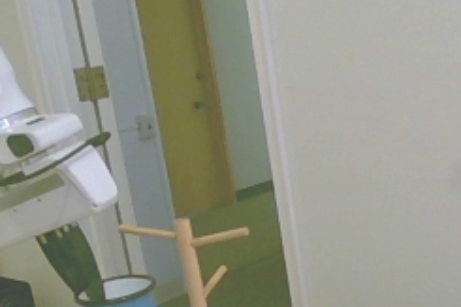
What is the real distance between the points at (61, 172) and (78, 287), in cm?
14.7
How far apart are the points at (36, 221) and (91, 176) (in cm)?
10.0
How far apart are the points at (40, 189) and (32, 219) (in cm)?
4.2
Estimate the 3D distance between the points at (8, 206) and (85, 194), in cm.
12.3
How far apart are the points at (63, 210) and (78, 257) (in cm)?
6.5
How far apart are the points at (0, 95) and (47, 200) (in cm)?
11.6
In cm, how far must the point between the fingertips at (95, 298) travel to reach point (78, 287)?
2.4
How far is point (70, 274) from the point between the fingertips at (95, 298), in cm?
4.0
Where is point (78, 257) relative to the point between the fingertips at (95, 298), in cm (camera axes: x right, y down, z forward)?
-1.0, -4.8, -2.9
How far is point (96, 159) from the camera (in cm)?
77.7
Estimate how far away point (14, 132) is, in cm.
75.3
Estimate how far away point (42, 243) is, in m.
0.835
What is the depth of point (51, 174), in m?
0.774
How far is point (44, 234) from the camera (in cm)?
82.7
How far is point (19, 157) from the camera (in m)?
0.757
